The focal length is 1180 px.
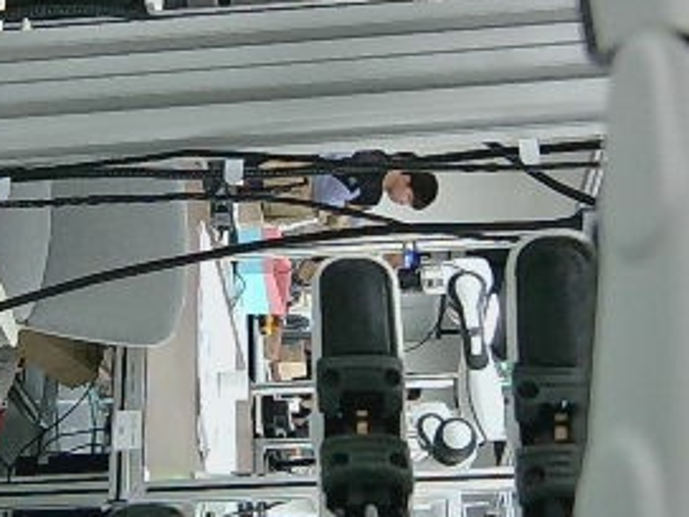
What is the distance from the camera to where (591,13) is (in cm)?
9.4

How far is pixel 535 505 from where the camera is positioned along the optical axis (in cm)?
23.2

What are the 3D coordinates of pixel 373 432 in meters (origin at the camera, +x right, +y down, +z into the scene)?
(0.006, 0.038, 0.257)

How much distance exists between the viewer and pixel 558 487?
0.23 meters

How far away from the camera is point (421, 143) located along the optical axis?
493mm

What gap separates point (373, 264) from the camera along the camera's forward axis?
0.25m

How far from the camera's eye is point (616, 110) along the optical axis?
88 millimetres

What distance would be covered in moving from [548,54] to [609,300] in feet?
1.39

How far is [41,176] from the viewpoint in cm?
51.4

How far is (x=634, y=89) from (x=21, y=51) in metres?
0.45

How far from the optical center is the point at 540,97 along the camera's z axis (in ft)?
1.62

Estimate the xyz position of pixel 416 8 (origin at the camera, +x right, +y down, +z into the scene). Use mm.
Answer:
(30, -107, 506)

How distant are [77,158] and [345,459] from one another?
0.900ft

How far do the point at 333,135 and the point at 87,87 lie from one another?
0.10 metres

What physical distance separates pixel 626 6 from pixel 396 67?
0.41 m

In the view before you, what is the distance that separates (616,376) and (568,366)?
159 millimetres

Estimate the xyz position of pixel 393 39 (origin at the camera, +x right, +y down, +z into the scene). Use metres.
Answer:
(0.020, -0.092, 0.498)

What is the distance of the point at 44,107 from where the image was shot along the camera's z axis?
48.7 centimetres
